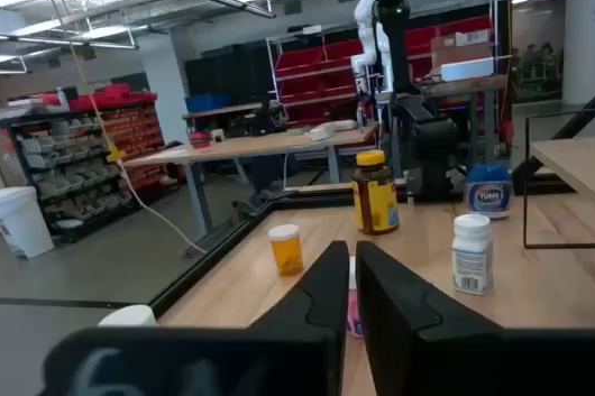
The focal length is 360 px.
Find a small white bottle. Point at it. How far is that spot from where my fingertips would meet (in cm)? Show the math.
Where the fingertips would meet: pixel (357, 260), depth ~ 11.0 cm
Small white bottle: pixel (472, 226), depth ~ 40.8 cm
Forward = object depth - fingertip depth = 40.8 - 11.0 = 29.8 cm
Right of the fingertips ~ 15.7 cm
Down from the fingertips ~ 1.3 cm
Distance = sqrt(forward**2 + right**2 + down**2) = sqrt(29.8**2 + 15.7**2 + 1.3**2) = 33.7 cm
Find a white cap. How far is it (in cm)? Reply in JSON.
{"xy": [282, 232], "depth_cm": 52.1}
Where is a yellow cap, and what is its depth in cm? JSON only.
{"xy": [372, 158], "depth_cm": 62.2}
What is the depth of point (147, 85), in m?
5.404
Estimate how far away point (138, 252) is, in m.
3.272
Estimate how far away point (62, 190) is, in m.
3.745
